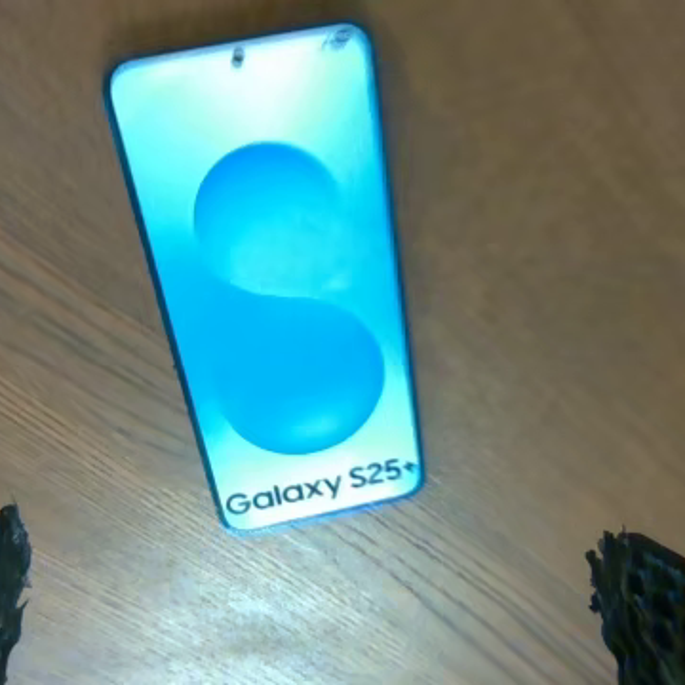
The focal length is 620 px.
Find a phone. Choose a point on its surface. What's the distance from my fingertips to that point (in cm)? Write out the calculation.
Where the fingertips would meet: pixel (317, 562), depth ≈ 9.5 cm
Phone: pixel (248, 115), depth ≈ 17.3 cm
Ahead = object depth − fingertip depth = 17.3 − 9.5 = 7.8 cm
Right of the fingertips ≈ -2.0 cm
Down from the fingertips ≈ -9.8 cm
Total distance = √(ahead² + right² + down²) = √(7.8² + (-2.0)² + (-9.8)²) = 12.7 cm
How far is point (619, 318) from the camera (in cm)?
22.5
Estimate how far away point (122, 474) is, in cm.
21.4
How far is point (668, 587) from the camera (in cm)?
8.2
